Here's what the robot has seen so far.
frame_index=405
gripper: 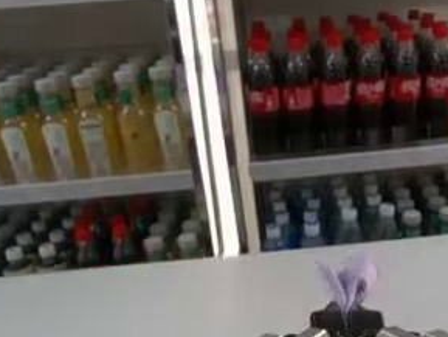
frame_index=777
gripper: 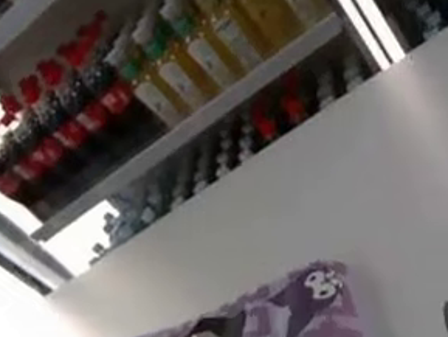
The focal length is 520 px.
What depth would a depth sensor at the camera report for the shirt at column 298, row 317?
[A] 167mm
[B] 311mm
B
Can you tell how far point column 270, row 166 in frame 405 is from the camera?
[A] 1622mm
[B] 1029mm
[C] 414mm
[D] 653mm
B
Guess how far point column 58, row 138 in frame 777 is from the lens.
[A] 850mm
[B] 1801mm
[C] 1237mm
C
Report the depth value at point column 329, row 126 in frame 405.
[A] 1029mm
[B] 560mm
A
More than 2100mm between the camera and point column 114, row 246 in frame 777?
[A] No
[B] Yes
A
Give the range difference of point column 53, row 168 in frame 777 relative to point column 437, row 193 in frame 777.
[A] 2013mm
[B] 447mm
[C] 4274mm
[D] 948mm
D
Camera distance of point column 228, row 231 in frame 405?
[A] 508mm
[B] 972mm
B
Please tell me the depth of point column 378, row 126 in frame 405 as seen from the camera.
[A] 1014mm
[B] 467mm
A
